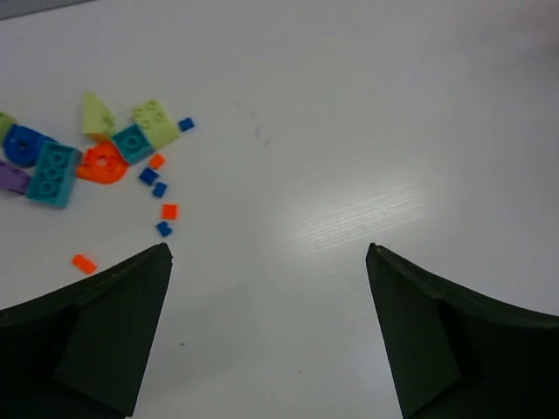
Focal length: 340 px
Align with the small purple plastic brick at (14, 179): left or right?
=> Left, that's it.
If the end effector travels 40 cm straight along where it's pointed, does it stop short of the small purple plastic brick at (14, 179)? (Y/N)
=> N.
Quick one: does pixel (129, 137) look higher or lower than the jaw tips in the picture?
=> In the picture, pixel (129, 137) appears higher than the jaw tips.
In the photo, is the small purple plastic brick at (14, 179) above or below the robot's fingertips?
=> In the photo, the small purple plastic brick at (14, 179) is above the robot's fingertips.
